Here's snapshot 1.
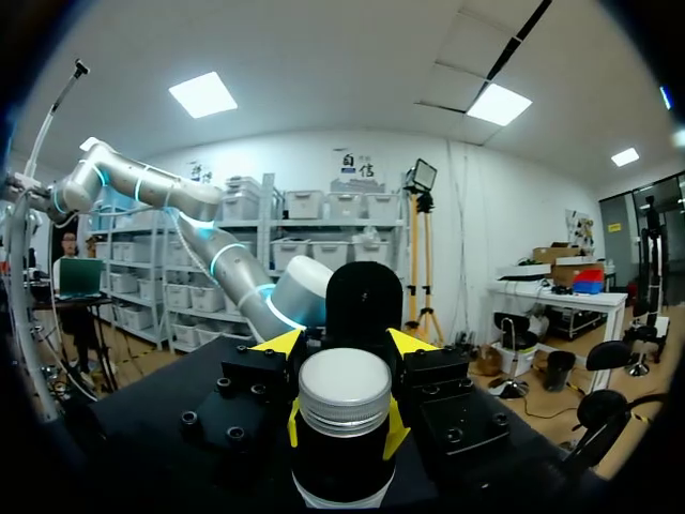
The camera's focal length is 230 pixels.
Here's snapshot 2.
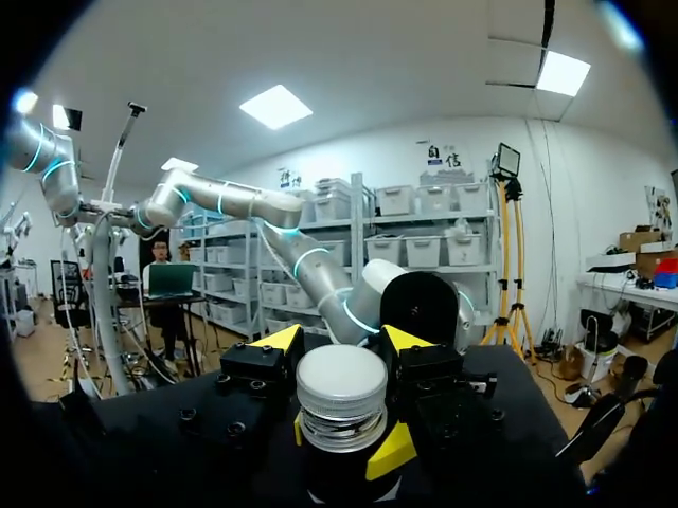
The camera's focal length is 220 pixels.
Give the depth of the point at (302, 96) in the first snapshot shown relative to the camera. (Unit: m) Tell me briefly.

About 1.75 m from the camera.

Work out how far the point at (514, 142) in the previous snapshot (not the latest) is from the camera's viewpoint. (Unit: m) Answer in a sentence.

Its depth is about 2.08 m.

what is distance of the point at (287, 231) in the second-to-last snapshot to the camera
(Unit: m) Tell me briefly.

About 2.14 m.

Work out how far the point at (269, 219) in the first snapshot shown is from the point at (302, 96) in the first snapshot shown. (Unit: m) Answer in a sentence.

They're about 1.25 m apart.

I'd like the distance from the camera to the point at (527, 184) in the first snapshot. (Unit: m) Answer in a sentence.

That's 2.33 m.

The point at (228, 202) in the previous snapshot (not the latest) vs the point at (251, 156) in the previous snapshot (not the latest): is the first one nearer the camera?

yep

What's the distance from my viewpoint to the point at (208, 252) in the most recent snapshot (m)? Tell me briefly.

Depth: 2.51 m.

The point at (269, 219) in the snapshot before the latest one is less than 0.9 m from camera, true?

nope

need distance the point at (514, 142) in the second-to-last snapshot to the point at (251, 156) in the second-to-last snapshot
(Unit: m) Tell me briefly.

About 3.32 m, straight-line.

